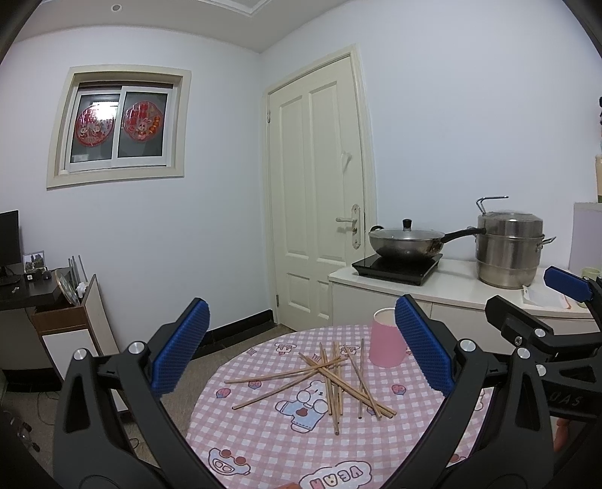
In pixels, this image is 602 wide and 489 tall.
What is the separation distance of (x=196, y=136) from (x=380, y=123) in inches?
49.05

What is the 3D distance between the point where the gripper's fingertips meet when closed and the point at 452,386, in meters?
0.094

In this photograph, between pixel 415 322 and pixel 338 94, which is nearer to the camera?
pixel 415 322

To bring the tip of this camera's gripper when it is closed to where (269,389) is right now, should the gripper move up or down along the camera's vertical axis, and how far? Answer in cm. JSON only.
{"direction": "down", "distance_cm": 26.3}

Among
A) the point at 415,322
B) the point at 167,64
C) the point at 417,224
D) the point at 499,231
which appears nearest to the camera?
the point at 415,322

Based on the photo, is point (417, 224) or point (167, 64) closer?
point (417, 224)

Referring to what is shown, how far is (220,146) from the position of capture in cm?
160.6

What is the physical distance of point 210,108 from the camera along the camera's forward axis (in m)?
1.509

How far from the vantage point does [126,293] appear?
1159 millimetres

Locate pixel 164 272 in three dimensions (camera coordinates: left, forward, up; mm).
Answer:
(939, 1357, -272)

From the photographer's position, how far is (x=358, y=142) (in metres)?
1.232

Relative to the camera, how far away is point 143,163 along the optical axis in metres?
1.281

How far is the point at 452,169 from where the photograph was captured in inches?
35.23

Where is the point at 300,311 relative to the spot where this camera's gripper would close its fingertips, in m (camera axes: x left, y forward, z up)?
(0.018, 1.615, -0.584)

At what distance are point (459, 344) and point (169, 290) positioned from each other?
168.1 centimetres

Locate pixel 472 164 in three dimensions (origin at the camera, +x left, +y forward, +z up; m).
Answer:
(-0.768, 0.819, 0.308)

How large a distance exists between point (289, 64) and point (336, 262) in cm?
157.6

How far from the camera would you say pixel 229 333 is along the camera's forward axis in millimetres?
1700

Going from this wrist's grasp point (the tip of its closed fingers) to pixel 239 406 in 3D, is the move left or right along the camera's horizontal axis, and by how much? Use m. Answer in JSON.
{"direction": "left", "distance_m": 0.111}

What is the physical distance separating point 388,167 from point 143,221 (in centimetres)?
150.7

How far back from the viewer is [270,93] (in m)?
1.710

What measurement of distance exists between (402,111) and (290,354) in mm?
1190

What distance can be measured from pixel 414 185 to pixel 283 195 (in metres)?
0.992

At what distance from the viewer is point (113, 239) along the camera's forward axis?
1.103m

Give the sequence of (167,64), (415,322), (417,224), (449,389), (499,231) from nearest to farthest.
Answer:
(449,389) → (415,322) → (499,231) → (417,224) → (167,64)

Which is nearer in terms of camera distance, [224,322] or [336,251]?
[336,251]

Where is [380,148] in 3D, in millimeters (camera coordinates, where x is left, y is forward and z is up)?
(-414, 1151, 450)
